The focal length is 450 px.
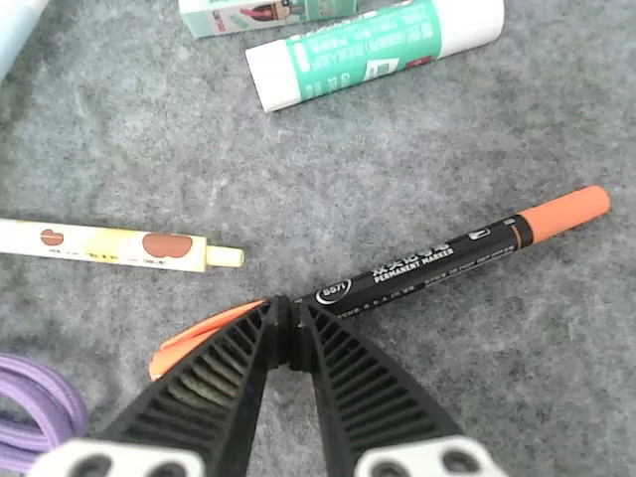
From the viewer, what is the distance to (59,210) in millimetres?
149

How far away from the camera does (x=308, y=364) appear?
0.388 ft

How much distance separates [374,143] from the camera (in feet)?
0.486

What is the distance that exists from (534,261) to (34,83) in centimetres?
18.1

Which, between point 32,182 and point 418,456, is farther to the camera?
point 32,182

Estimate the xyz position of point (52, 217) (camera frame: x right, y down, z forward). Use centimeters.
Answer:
(-9.1, -0.7, 14.9)

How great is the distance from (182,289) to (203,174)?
3.9 centimetres

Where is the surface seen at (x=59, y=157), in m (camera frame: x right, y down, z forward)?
(-0.091, -0.028, 0.154)

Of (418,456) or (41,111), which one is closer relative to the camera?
(418,456)

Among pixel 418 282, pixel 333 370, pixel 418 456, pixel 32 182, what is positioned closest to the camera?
pixel 418 456

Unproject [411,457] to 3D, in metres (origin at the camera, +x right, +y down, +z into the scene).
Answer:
(0.014, 0.035, 0.072)

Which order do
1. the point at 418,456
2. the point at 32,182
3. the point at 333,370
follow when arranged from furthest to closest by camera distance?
the point at 32,182
the point at 333,370
the point at 418,456

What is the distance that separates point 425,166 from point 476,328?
0.053 m

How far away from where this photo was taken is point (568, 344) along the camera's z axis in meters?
0.130

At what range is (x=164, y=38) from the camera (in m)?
0.162

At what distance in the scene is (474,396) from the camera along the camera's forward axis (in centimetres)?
12.8

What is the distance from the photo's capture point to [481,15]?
0.138 metres

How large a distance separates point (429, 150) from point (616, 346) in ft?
0.261

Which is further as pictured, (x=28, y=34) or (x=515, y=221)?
(x=28, y=34)

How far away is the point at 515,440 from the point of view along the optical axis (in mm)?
125

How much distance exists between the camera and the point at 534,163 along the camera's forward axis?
14.3 centimetres

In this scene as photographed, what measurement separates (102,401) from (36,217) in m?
0.065

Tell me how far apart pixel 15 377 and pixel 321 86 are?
124 millimetres
